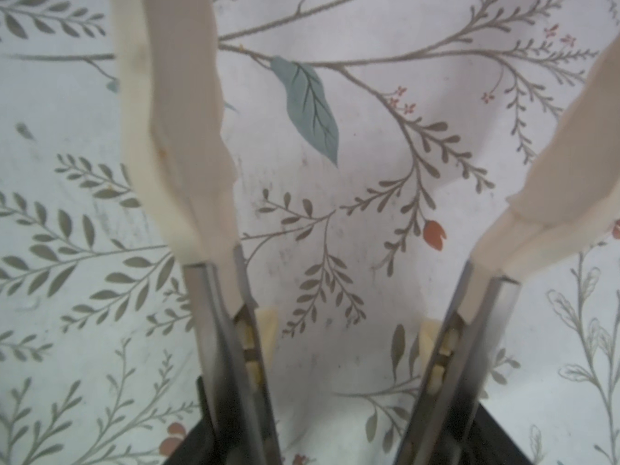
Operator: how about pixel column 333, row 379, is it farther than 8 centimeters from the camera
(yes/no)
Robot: Yes.
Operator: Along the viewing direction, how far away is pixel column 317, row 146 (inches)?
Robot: 4.3 inches.
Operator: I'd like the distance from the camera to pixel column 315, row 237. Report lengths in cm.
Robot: 11.0 centimeters.
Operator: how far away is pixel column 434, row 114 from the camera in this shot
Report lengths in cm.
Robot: 10.9 centimeters.
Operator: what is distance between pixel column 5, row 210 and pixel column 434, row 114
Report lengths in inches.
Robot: 5.8 inches.
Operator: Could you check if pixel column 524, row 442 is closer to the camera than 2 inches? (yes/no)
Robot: No.
